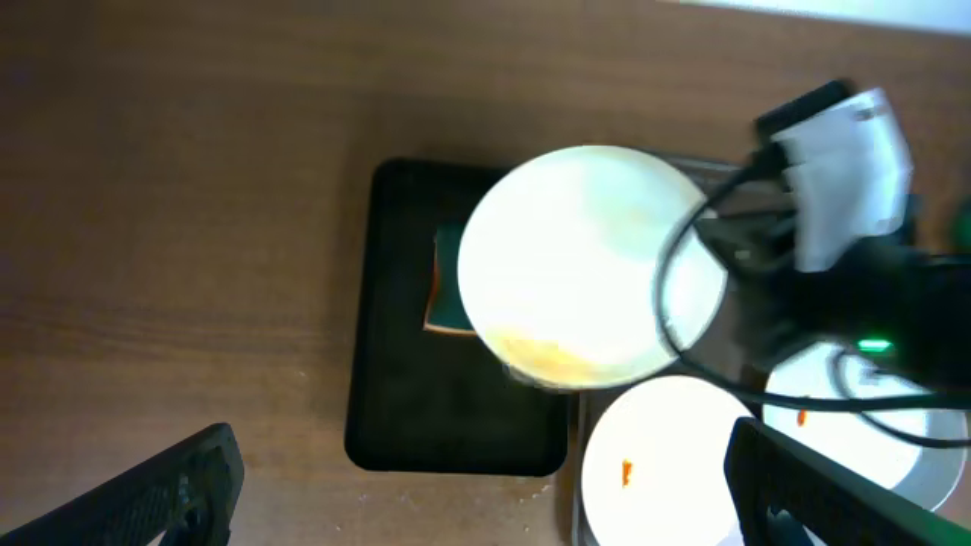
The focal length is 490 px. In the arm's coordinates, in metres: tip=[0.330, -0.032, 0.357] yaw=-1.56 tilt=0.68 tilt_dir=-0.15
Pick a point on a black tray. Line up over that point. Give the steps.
Black tray: at (443, 416)
Going straight down, the gripper lands at: (433, 394)
Error right in the image ≈ 0.010 m
Error up in the image ≈ -0.019 m
Image right, in the arm's axes = (cos(yaw), sin(yaw)) = (cos(-1.56), sin(-1.56)) = (0.011, -1.000)
Image up, in the arm's axes = (-sin(yaw), cos(yaw)) = (1.000, 0.011)
Move = error right · image right + error up · image up = 0.010 · (0.011, -1.000) + (-0.019) · (1.000, 0.011) = (-0.019, -0.010) m
Target = tip + move = (0.330, -0.032) + (-0.019, -0.010) = (0.311, -0.042) m
Distance to move = √((-0.019)² + (-0.010)²) = 0.021 m
Already lined up (within 0.02 m)? 0.021 ≥ 0.02, so no
